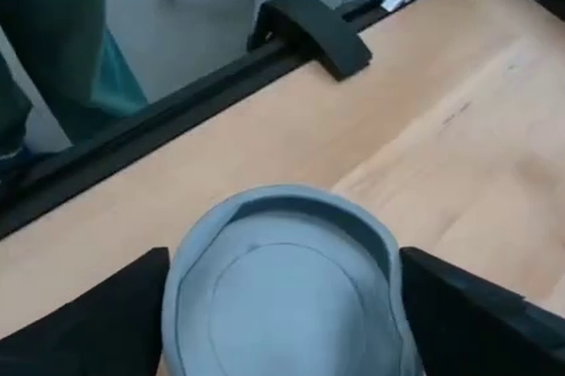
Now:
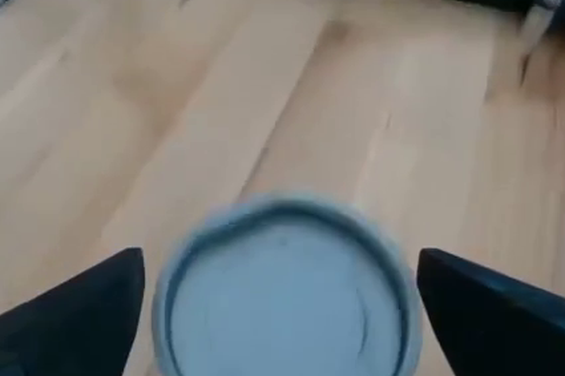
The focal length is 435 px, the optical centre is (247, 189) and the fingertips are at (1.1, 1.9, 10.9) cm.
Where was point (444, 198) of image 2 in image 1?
out of view
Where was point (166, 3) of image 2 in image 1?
[563, 94]
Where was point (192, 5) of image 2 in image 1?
out of view
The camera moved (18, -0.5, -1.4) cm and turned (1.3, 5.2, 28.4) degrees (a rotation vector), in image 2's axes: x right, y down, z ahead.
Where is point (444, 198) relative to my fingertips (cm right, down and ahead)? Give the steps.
Match in image 1: out of view, so can't triangulate
Depth by eye: about 19.8 cm
Right of the camera = (x - centre x) * depth / focal length = (444 - 247) * 19.8 / 435 = 9.0 cm
Down from the camera = (y - centre y) * depth / focal length = (198 - 189) * 19.8 / 435 = 0.4 cm
From the fingertips = (right, down, depth) - fingertips = (9.0, 0.4, 19.8) - (1.1, 1.9, 10.9) = (7.9, -1.5, 8.9) cm
Would closing now pinch that exact spot? no
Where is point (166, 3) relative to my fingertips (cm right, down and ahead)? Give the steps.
Match in image 1: (563, 94)
Lens distortion: small
With the camera's turn undone = (563, 94) rotated by (-1.3, -5.2, -28.4) degrees = (431, -13)
Shift in x = 431 - 166 = 265 px
Pixels from centre = 431 - 247 = 184 px
Depth = (focal length * move right - pixels from centre * move ahead) / shift = (435 * 18 - 184 * (-1.4)) / 265 = (7830 - (-257.6)) / 265 = 8087.6 / 265 = 30.5 cm
Right of the camera: about -5.7 cm
Down from the camera: about -13.2 cm
From the fingertips = (right, down, depth) - fingertips = (-5.7, -13.2, 30.5) - (1.1, 1.9, 10.9) = (-6.8, -15.1, 19.6) cm
Would closing now pinch that exact spot? no
